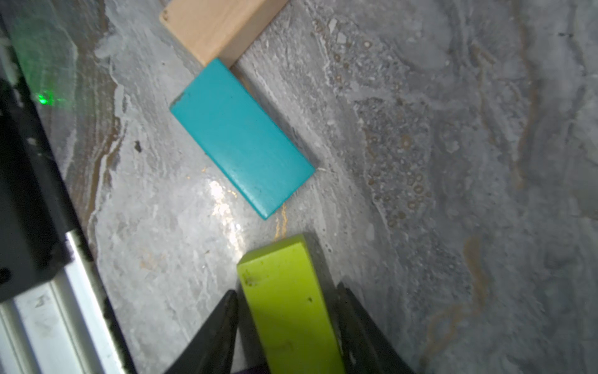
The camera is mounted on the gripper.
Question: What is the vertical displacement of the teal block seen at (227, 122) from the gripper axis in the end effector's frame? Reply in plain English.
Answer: 7.0 centimeters up in the wrist view.

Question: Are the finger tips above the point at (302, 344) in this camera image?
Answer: Yes.

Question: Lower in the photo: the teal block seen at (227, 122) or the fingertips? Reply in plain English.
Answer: The fingertips are lower in the photo.

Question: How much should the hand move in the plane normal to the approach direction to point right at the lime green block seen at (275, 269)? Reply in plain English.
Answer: Needs 0.6 centimeters left and 2.5 centimeters up to point at the lime green block seen at (275, 269).

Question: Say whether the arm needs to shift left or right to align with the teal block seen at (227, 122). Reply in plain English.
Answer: For the teal block seen at (227, 122), it's left.

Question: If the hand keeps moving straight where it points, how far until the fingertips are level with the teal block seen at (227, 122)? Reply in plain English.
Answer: 2.4 centimeters from the fingertips.

